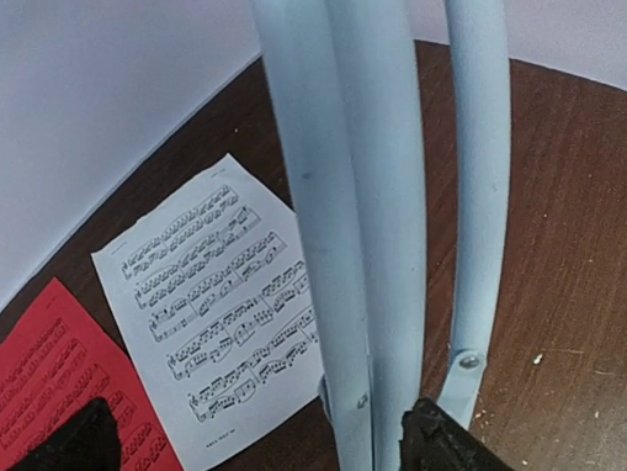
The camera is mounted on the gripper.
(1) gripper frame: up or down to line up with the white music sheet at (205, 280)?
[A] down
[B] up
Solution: [A] down
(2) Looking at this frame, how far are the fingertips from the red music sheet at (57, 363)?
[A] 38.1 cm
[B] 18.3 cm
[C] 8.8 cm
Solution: [A] 38.1 cm
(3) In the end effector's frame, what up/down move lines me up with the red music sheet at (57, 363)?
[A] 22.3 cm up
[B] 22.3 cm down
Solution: [B] 22.3 cm down
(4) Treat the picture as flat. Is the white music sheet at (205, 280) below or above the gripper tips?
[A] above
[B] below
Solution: [A] above
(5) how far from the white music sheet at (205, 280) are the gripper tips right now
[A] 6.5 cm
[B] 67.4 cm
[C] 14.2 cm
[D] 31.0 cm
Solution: [D] 31.0 cm
